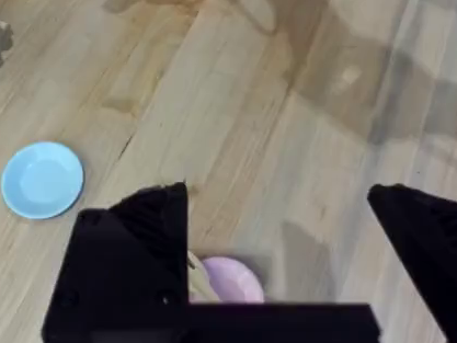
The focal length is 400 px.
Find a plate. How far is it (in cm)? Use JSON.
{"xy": [44, 174], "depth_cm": 40.2}
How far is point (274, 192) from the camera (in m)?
0.41
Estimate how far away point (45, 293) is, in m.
0.37
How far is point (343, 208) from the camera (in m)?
0.40
